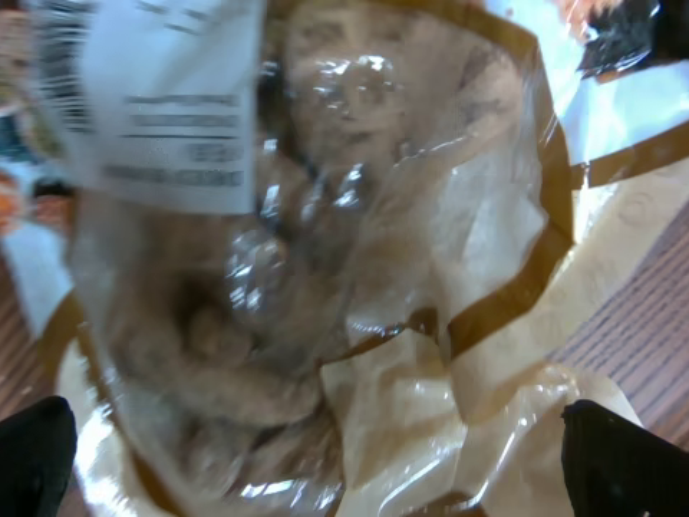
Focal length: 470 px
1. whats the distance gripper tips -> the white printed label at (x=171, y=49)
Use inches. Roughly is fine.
The separation between the fingertips and the white printed label measures 3 inches.
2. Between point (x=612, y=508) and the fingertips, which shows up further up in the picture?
The fingertips are further up in the picture.
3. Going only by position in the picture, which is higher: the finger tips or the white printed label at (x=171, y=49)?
In the picture, the white printed label at (x=171, y=49) appears higher than the finger tips.
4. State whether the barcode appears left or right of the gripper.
The barcode is positioned to the gripper's left.
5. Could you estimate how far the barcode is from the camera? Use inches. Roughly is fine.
The barcode is at a depth of 3 inches.
